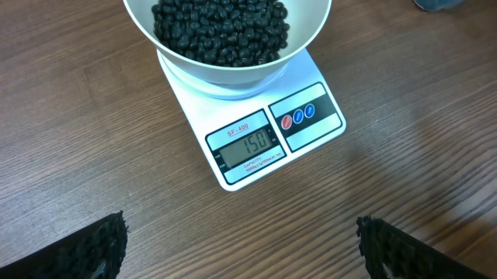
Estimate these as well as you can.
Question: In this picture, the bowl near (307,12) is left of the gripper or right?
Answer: right

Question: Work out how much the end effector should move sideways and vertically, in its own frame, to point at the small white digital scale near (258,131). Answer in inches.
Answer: right: 0.4 in; down: 1.3 in

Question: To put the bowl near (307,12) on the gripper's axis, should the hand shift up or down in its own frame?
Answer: up

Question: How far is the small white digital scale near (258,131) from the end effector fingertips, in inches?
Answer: 6.6 in

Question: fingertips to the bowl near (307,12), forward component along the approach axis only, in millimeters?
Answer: 191 mm

